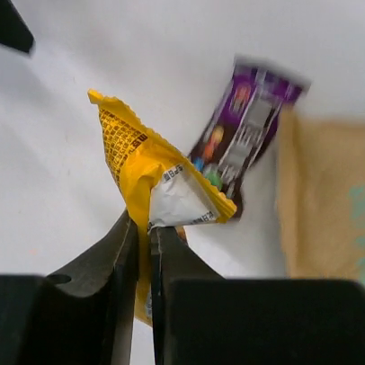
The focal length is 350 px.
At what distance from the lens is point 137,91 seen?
318 mm

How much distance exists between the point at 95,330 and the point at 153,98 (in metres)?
0.280

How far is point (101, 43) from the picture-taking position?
330 mm

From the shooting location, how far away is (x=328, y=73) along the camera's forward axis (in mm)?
281

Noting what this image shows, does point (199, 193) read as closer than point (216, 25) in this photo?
Yes

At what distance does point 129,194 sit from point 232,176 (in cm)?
15.3

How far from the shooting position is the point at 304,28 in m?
0.288

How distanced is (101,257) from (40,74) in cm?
31.1

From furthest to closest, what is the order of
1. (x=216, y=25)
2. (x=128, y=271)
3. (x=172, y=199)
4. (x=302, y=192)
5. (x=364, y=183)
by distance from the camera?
(x=216, y=25) > (x=302, y=192) > (x=364, y=183) > (x=172, y=199) > (x=128, y=271)

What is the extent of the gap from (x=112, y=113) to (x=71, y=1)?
0.272 meters

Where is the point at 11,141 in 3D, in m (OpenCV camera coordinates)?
(-0.174, -0.042, 0.347)

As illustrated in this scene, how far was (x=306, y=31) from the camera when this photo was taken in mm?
287

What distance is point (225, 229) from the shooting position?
29.2 centimetres

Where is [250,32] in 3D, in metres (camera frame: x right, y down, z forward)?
(0.057, -0.127, 0.298)

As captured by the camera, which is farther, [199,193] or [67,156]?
[67,156]

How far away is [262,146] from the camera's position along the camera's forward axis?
10.61 inches

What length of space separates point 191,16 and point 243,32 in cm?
4.9

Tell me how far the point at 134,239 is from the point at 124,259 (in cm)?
1.9

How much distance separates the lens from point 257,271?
0.284m

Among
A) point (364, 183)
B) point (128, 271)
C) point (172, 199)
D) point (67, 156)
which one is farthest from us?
point (67, 156)

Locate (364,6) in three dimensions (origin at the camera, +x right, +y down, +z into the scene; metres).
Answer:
(0.142, -0.138, 0.278)

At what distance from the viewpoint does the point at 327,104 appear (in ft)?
0.918

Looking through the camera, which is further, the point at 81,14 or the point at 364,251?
the point at 81,14
